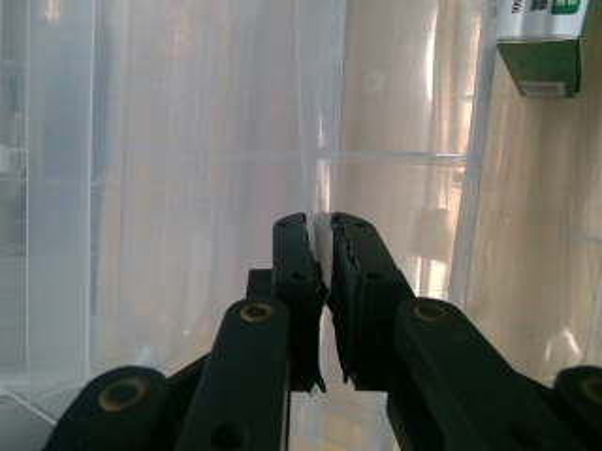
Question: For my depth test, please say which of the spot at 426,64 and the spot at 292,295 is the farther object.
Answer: spot at 426,64

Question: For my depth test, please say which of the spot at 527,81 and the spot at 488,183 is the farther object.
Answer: spot at 488,183

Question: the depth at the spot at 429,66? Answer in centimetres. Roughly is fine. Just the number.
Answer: 27

